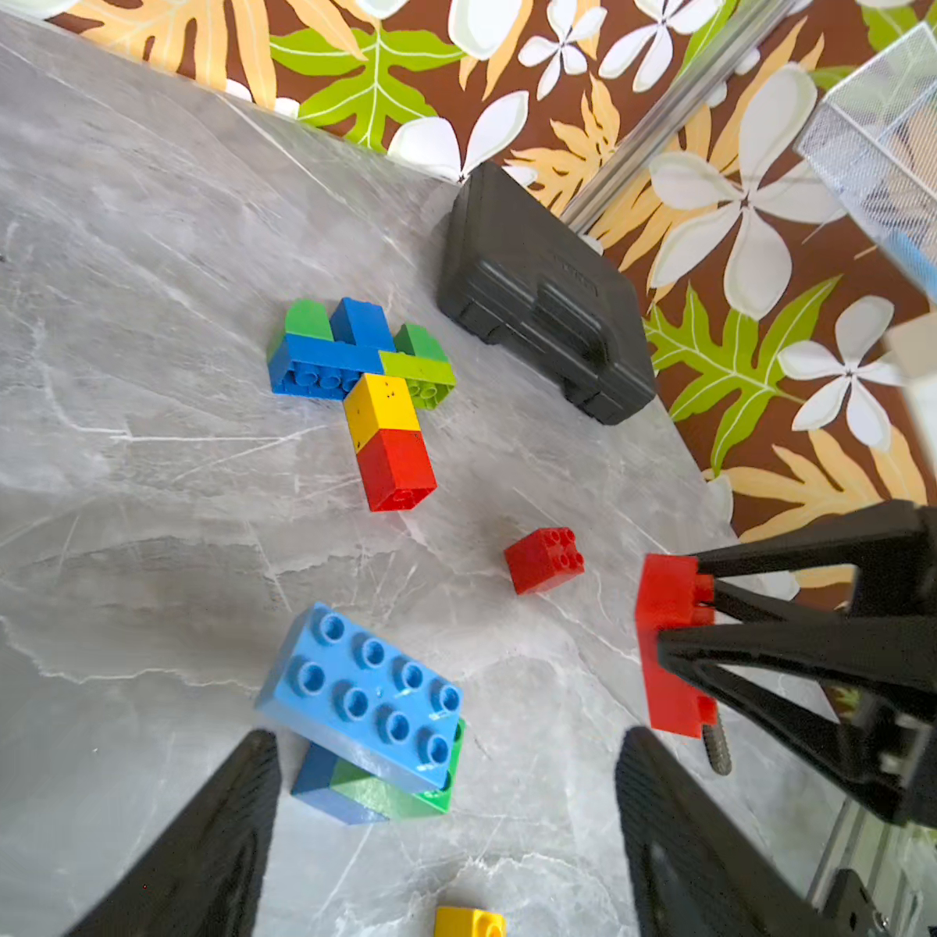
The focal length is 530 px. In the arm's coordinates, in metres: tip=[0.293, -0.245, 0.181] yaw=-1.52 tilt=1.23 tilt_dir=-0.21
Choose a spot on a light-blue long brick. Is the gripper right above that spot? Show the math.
Light-blue long brick: pixel (368, 691)
Spot straight below the gripper: (193, 842)
Offset right in the picture ≈ 0.020 m
Offset up in the picture ≈ 0.032 m
Picture right, in the arm's axes = (cos(yaw), sin(yaw)) = (cos(-1.52), sin(-1.52)) = (0.051, -0.999)
Picture up, in the arm's axes = (-sin(yaw), cos(yaw)) = (0.999, 0.051)
Move = offset right · picture right + offset up · picture up = 0.020 · (0.051, -0.999) + 0.032 · (0.999, 0.051) = (0.033, -0.018) m
Goal = tip + move = (0.293, -0.245) + (0.033, -0.018) = (0.326, -0.263) m
Distance to move = √(0.033² + (-0.018)²) = 0.038 m
Lined up (within 0.02 m)? 0.038 ≥ 0.02, so no
